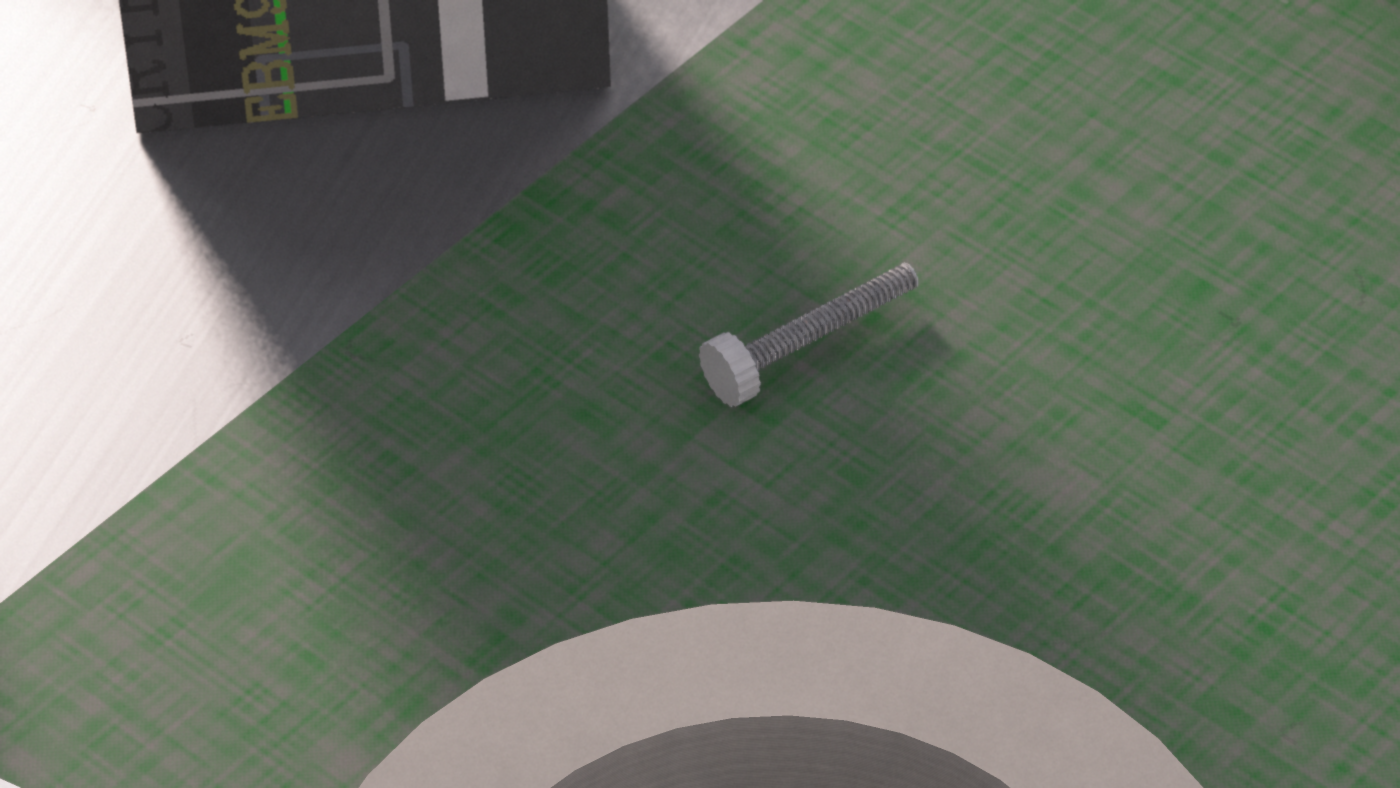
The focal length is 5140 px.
Query: What's the z-distance of the bolt @ (744, 362) from the camera? Say it as you would aloud.
Result: sixty-nine centimetres
Query: How far do you reckon the point at (370, 21) is from the bolt @ (744, 362)? Say it as you would aloud.
Result: eight centimetres
Query: Work out how far the point at (25, 634) is from the camera's viewpoint. Say it as you would aloud.
Result: sixty-seven centimetres
Query: From this vantage point, how far off is the point at (370, 21)? Say it as you would aloud.
Result: seventy-two centimetres
Query: If I'm looking through this camera, how far away is the point at (1397, 727)? Say it as you would aloud.
Result: sixty-five centimetres
Query: What's the z-distance of the point at (144, 25) from the camera? Say it as you would aloud.
Result: seventy-two centimetres
